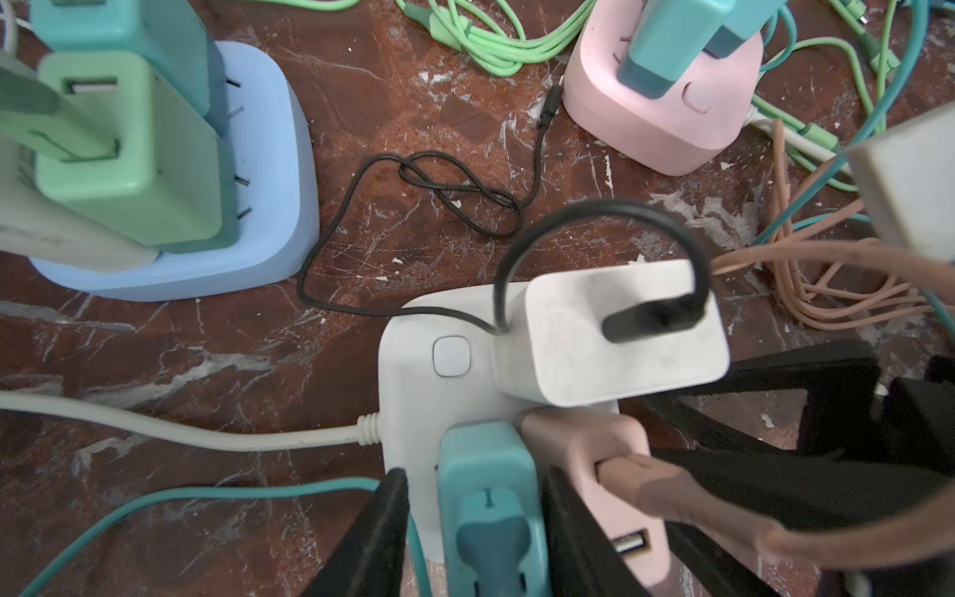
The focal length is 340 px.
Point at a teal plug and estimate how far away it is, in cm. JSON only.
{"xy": [485, 465], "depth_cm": 8.3}
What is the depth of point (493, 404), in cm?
13.4
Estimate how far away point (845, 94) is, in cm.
23.4
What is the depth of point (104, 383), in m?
0.144
